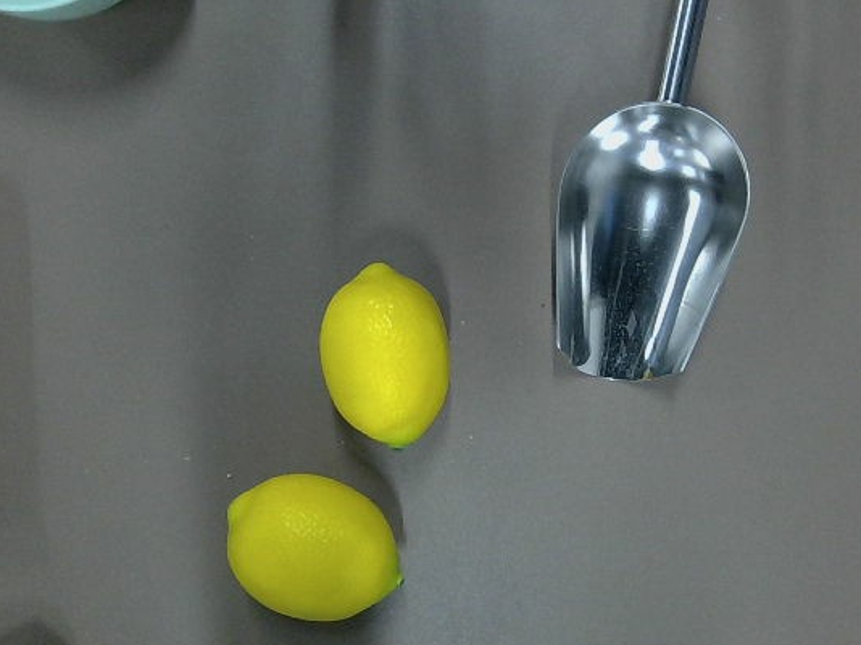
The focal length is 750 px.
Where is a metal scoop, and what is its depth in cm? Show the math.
Position in the image: (655, 186)
Endpoints: (595, 126), (747, 180)
Size in the image = √((747 - 595)² + (180 - 126)²) = 161 px
Real size ≈ 8.2 cm
Distance = focal length × real size / size in the image = 750 × 8.2 / 161 = 38.2 cm
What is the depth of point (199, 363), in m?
0.411
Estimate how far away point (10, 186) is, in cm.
40.9
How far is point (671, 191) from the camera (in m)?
0.382
